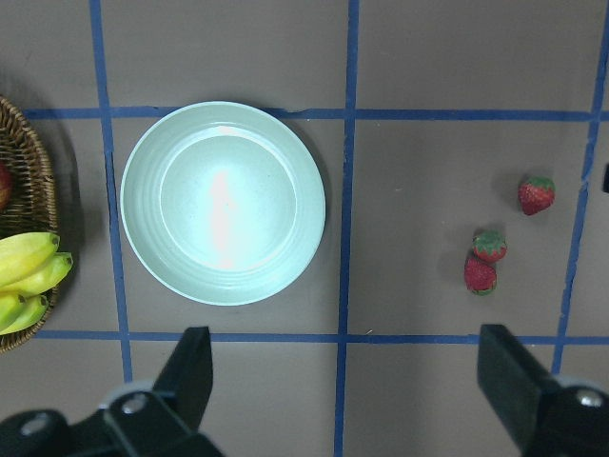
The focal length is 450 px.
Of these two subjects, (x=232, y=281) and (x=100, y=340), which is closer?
(x=232, y=281)

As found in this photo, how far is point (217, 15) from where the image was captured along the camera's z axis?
16.17 inches

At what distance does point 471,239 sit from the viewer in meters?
0.46

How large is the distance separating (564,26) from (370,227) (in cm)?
26.0

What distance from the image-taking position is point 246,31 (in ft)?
1.36

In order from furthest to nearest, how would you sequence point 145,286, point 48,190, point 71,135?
point 145,286 > point 71,135 > point 48,190

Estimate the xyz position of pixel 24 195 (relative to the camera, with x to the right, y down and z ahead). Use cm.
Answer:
(-28.8, -3.1, 44.4)

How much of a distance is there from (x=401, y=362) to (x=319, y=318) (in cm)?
10.5

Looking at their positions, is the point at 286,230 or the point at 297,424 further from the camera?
the point at 297,424

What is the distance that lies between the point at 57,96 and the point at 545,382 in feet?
1.54

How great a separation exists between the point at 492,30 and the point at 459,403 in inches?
15.55

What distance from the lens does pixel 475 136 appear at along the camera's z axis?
436mm

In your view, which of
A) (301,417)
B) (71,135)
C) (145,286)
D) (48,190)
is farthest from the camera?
(301,417)

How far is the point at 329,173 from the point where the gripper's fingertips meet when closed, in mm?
301

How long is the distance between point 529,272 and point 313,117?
27.8cm

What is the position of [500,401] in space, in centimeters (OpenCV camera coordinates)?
(5.4, 5.0, 12.8)

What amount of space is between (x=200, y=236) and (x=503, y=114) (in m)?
0.32

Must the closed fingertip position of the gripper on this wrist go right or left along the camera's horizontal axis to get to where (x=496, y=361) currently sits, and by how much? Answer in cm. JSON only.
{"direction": "right", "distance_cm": 4.3}

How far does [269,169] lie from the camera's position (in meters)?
0.44

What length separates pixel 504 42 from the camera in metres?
0.41

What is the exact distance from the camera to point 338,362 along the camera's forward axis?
49.5 centimetres

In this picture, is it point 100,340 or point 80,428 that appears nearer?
point 80,428

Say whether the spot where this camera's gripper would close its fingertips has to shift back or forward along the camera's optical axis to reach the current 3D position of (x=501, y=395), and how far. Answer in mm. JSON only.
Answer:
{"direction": "back", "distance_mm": 33}

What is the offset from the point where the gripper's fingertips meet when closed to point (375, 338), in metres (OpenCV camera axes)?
(0.058, 0.084, 0.329)

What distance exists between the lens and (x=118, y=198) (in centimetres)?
45.3

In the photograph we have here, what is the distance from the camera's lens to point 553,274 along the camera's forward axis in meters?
0.47

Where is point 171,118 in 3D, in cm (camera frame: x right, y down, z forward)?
(-12.9, -10.0, 41.0)
